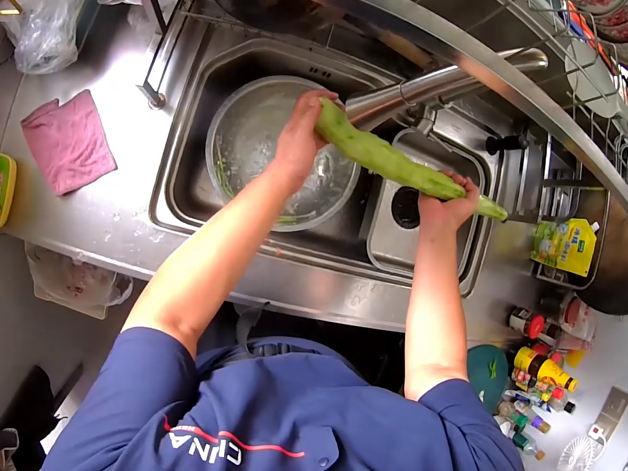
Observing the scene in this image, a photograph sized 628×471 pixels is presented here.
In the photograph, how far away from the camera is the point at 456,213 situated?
1.661 feet

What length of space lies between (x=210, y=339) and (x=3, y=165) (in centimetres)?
55.9

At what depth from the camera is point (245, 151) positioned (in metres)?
0.669

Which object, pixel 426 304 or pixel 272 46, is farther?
pixel 272 46

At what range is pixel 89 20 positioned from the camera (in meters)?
0.387

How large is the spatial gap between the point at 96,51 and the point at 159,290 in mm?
508

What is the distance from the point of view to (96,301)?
652mm

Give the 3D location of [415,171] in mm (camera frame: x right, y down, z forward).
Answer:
(165, -100, 503)

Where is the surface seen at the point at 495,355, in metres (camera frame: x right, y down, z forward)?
(0.531, 0.344, 0.789)

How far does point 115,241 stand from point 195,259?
0.270 m

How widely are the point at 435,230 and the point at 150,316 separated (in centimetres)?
42.9

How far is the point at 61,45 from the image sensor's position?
13.21 inches

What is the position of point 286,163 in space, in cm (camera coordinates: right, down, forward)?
(-3.4, -9.1, 40.1)

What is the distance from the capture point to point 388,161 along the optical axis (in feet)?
1.535

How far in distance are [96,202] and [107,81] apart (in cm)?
23.7

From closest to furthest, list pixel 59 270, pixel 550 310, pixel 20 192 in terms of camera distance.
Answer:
1. pixel 20 192
2. pixel 59 270
3. pixel 550 310

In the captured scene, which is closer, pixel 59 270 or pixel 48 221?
pixel 48 221

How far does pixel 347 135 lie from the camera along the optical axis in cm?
43.1

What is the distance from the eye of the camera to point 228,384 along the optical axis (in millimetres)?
281

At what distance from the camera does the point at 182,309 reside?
0.336 m

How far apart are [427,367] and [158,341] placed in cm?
35.4

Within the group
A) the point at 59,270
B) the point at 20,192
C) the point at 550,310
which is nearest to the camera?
the point at 20,192
